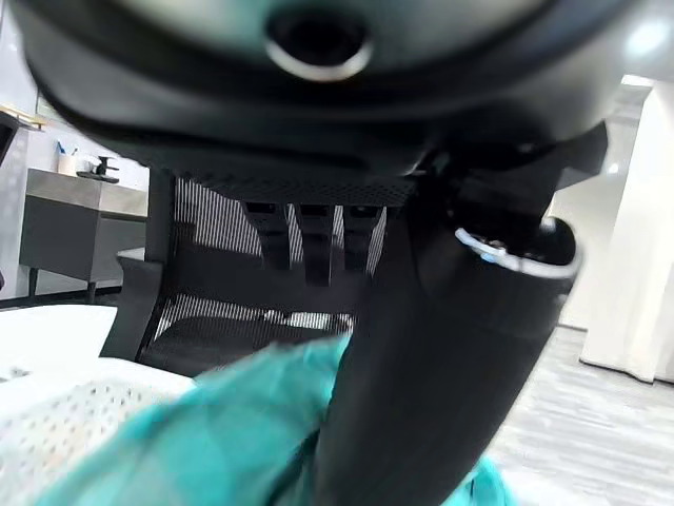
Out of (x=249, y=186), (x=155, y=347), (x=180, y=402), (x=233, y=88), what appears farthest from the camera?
(x=155, y=347)

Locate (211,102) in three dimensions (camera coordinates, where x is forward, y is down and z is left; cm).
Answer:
(5.2, -2.6, 2.3)

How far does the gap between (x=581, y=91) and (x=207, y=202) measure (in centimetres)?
53.7

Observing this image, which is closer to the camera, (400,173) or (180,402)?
(400,173)

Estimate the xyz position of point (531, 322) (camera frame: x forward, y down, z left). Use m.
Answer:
(0.055, 0.010, -0.031)

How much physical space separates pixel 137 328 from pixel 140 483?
48.5cm

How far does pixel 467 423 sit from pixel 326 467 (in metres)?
0.040

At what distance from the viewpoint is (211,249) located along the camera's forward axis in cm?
52.5

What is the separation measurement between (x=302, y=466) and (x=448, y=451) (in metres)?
0.046

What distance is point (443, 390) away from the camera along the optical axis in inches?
2.48

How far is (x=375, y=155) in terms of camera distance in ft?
0.198

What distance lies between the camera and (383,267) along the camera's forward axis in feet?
0.220

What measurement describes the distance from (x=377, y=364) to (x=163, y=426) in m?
0.074

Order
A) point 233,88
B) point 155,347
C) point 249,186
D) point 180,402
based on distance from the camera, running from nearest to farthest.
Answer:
point 233,88
point 249,186
point 180,402
point 155,347

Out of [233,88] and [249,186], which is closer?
[233,88]

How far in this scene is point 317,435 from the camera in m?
0.093

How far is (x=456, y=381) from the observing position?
62 mm

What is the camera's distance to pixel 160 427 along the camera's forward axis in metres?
0.096

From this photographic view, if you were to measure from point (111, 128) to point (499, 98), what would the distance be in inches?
2.63

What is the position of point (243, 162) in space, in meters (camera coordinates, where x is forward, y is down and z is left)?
(0.064, -0.020, 0.022)

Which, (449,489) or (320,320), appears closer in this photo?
(449,489)

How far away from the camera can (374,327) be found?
6.9cm

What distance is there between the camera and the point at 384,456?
7.0 centimetres
